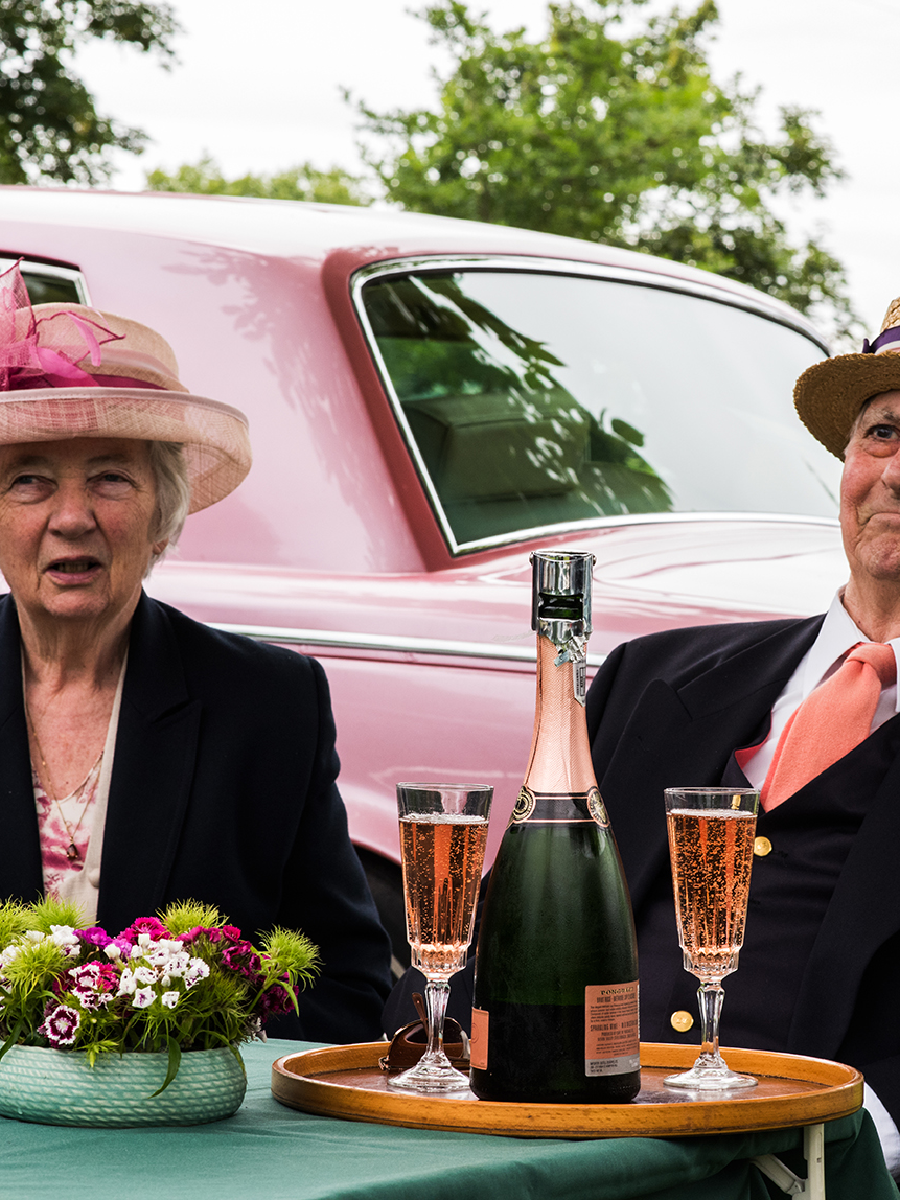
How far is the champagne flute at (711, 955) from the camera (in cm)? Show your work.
Opposite edges: (711, 786), (711, 1089)
Real size: about 27.5 cm
Apparent size = 1089 - 786 = 303 px
Focal length: about 2000 px
Distance = focal length * real size / apparent size = 2000 * 27.5 / 303 = 181.5 cm
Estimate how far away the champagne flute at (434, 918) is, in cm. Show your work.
Opposite edges: (446, 784), (436, 1091)
Real size: about 27.9 cm
Apparent size = sqrt((446 - 436)^2 + (1091 - 784)^2) = 307 px
Distance = focal length * real size / apparent size = 2000 * 27.9 / 307 = 181.8 cm
